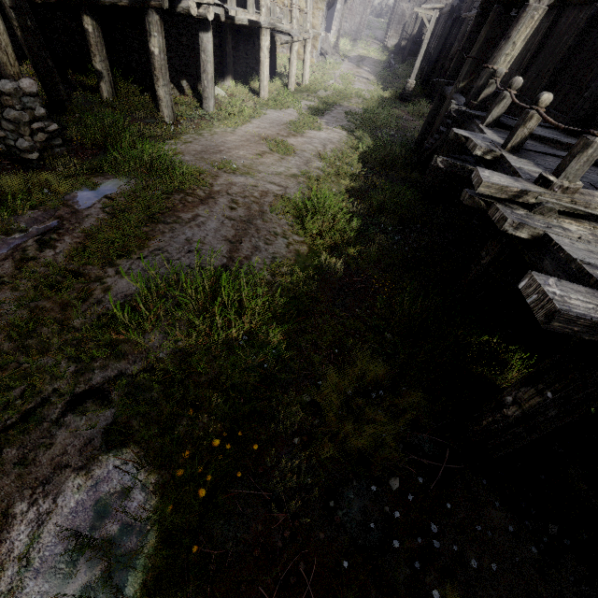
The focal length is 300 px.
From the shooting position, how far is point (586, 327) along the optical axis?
5.63 ft

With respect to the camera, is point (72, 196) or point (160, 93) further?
point (160, 93)

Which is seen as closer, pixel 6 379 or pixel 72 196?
pixel 6 379

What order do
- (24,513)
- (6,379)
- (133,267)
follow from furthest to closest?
(133,267), (6,379), (24,513)

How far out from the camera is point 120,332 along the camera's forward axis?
119 inches

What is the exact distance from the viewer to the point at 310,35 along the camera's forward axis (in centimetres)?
1591

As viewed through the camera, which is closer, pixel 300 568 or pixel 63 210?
pixel 300 568

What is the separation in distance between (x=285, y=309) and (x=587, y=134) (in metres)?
3.88

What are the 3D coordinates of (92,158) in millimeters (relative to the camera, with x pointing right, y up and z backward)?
(-4304, 2938, -6246)

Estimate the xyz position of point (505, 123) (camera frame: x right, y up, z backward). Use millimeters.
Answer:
(3906, 3321, -5668)

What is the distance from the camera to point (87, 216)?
4383 mm

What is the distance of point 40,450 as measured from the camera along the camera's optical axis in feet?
7.20

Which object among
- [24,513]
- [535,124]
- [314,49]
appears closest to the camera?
[24,513]

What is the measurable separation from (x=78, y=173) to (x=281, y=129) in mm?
6565

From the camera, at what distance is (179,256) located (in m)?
4.12

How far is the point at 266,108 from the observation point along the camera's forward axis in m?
12.0

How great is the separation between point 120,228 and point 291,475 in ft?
13.2

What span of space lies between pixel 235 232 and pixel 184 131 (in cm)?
556

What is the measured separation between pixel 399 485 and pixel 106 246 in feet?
14.0

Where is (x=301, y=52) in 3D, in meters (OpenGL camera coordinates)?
(0.20, 21.07, -25.59)

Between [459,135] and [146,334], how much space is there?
18.3 feet

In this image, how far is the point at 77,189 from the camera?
16.0 ft

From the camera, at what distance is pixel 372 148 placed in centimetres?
1009
